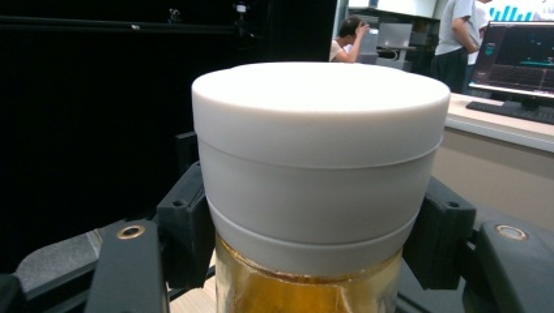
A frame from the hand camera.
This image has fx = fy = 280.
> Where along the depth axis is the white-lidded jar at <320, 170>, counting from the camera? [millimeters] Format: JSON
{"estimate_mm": 51}
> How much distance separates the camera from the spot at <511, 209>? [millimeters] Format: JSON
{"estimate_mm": 1311}
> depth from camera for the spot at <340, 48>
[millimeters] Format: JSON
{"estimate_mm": 2736}
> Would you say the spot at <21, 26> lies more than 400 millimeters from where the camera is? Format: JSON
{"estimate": true}
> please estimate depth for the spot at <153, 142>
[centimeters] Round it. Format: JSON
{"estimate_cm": 137}
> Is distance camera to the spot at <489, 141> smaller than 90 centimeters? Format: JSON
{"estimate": false}
